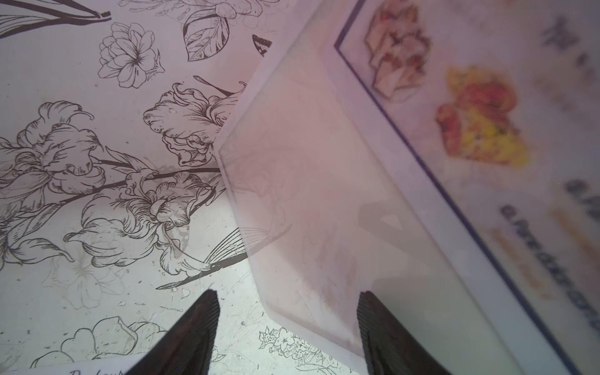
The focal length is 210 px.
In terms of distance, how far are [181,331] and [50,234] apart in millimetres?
185

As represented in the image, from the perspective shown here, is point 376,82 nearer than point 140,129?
Yes

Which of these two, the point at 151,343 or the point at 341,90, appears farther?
the point at 151,343

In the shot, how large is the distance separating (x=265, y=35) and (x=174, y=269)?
26.1 centimetres

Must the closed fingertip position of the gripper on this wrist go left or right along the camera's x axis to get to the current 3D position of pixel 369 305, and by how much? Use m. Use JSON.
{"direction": "right", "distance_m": 0.032}

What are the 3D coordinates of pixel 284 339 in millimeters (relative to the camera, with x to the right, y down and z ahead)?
(-5, 145, 209)

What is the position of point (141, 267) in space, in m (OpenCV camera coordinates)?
(-0.129, 0.068, 0.183)

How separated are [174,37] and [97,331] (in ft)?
0.867

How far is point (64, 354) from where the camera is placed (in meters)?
0.161

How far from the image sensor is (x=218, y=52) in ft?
0.769

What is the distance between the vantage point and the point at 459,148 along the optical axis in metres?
0.062

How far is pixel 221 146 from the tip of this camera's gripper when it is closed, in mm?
144

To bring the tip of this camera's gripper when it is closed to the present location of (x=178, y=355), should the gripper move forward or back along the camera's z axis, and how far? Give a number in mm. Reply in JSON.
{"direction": "back", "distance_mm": 32}

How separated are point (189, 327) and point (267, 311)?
0.470 ft

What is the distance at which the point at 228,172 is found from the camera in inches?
7.72

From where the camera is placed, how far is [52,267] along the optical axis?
16.6cm

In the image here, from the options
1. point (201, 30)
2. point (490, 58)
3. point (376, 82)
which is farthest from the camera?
point (201, 30)

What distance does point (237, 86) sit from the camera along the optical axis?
0.235 metres

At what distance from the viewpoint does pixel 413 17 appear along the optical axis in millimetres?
63

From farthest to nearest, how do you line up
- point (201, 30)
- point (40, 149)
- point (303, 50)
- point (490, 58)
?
1. point (201, 30)
2. point (40, 149)
3. point (303, 50)
4. point (490, 58)

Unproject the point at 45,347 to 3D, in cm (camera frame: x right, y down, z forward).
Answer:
(-18.4, 11.7, 15.8)

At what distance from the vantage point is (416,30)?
0.063 metres

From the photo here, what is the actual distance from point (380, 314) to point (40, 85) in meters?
0.299

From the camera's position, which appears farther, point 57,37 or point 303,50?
point 57,37

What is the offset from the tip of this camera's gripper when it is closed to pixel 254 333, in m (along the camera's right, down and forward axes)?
(-0.034, 0.084, 0.106)

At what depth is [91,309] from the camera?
0.170 m

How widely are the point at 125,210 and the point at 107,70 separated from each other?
12.6 cm
